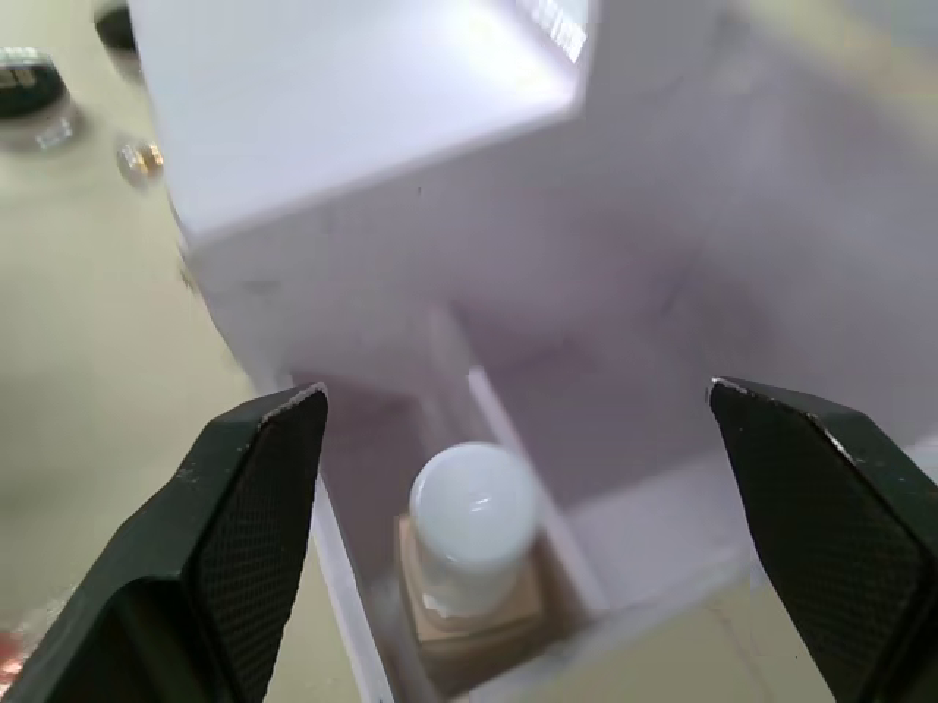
Width of the white cap please. Answer in centimeters. Digits only.
2.5

Depth to the white cap, please. Answer in centimeters. Digits only.
11.1

